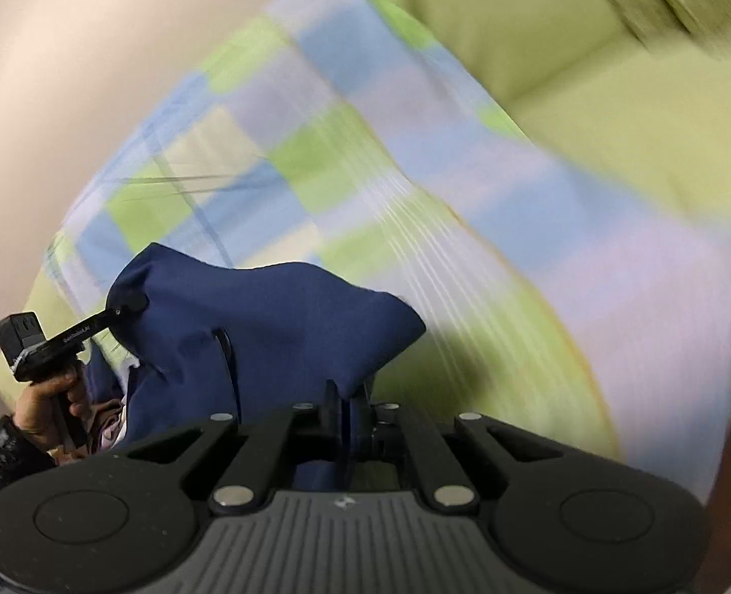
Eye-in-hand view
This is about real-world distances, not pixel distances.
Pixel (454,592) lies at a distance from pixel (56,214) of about 1522 millimeters.
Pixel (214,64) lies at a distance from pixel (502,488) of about 899 millimeters.
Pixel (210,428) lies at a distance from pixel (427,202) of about 529 millimeters.
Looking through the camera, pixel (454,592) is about 37 millimeters away.
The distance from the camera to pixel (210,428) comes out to 77 millimeters.
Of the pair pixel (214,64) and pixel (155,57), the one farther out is pixel (155,57).
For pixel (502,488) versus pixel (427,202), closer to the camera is pixel (502,488).
